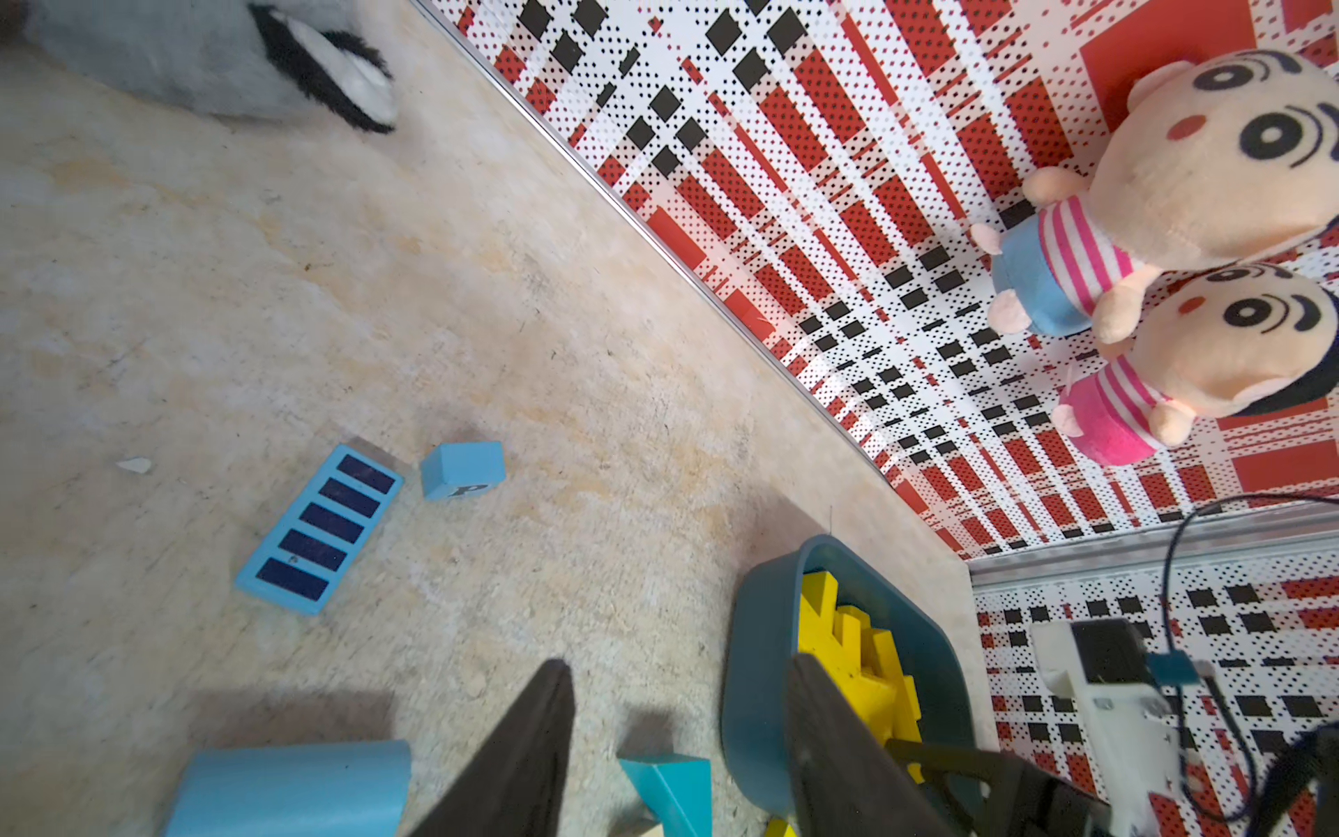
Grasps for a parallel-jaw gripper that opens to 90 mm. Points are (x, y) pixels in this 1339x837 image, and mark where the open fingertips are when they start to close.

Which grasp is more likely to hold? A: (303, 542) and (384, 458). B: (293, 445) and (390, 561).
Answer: B

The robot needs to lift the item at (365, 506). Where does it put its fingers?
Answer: [[255, 498], [385, 559]]

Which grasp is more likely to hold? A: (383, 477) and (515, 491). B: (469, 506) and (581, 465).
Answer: A

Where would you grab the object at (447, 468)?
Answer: [[453, 435], [460, 522]]

